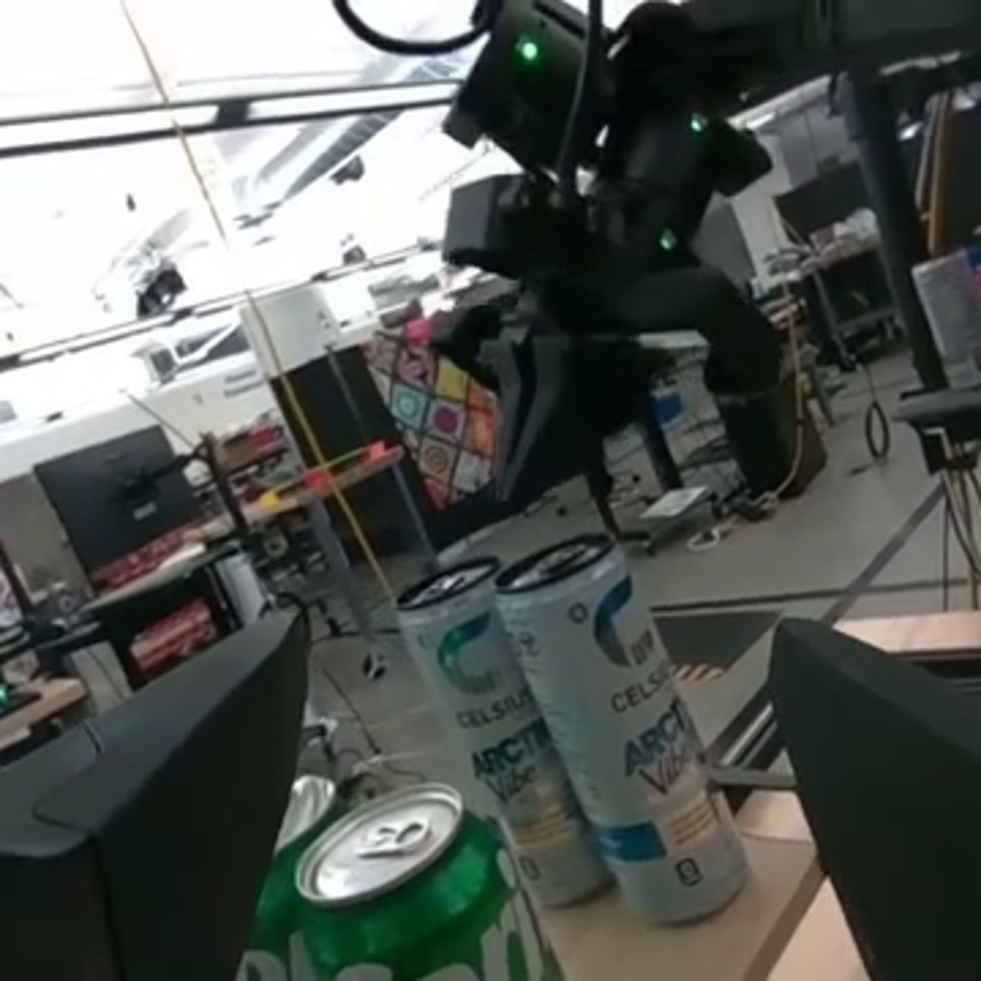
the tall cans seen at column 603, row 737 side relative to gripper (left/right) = right
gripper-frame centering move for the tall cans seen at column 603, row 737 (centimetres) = 4.3 to the right, 14.2 down
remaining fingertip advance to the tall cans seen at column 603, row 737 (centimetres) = 18.4
